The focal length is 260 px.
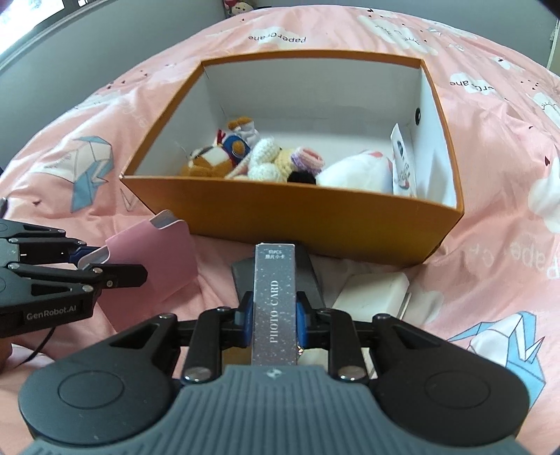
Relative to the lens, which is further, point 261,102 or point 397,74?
point 261,102

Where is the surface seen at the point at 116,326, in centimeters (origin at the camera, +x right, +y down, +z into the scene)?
(-12.9, 7.3, 17.6)

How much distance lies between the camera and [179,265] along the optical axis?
0.223 meters

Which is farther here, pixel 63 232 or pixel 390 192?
pixel 390 192

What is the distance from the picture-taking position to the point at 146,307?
202 mm

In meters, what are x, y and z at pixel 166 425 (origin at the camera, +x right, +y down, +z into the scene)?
(-0.020, 0.035, 0.037)

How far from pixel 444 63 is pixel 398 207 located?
61.4 centimetres

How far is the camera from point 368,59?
0.246m

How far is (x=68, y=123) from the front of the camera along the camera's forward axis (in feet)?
1.208

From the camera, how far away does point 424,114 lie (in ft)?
0.787

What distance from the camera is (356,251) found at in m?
0.238

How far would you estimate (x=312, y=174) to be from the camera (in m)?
0.234

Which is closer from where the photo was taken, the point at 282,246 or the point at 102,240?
the point at 282,246

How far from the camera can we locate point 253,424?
1.56 inches

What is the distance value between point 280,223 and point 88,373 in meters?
0.191

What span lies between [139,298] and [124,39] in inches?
64.47

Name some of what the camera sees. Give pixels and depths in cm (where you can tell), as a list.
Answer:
- pink quilt (490, 245): 18.8 cm
- window (31, 17)

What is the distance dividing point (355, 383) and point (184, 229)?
0.196 m
